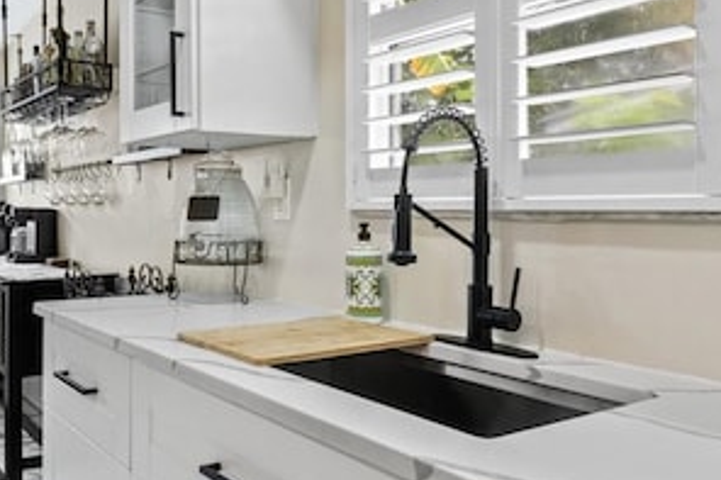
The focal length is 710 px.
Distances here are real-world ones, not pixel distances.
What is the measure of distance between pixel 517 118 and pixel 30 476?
2.62 metres

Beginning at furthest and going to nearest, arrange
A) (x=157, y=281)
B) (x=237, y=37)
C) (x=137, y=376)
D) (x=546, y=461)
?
1. (x=157, y=281)
2. (x=237, y=37)
3. (x=137, y=376)
4. (x=546, y=461)

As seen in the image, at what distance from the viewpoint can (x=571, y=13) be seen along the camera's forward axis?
1.43 m

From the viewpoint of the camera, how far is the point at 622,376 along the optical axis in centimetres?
132

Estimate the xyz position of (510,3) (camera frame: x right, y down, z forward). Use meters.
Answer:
(0.29, -0.48, 1.52)

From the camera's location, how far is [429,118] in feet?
5.10

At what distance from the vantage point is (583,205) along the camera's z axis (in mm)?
1418

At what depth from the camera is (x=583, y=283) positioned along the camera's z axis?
4.74 ft

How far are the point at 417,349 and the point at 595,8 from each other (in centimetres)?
74

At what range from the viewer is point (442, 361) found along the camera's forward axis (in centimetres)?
151

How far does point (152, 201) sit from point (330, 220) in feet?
3.69

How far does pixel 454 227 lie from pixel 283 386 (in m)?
0.65

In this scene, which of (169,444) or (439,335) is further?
(439,335)

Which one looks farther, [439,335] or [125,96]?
[125,96]

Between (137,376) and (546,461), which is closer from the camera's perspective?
(546,461)

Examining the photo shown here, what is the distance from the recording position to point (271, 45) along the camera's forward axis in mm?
1942

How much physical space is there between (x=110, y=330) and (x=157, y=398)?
0.29m

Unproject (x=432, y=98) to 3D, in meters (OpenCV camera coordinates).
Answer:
(0.15, -0.33, 1.73)

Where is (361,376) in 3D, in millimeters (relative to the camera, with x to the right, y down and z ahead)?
(-8, 284, 1521)

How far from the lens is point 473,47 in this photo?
5.27 feet

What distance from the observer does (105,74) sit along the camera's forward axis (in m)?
3.01

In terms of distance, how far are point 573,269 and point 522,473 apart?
722 millimetres

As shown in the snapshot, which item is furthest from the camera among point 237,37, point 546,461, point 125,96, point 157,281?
point 157,281
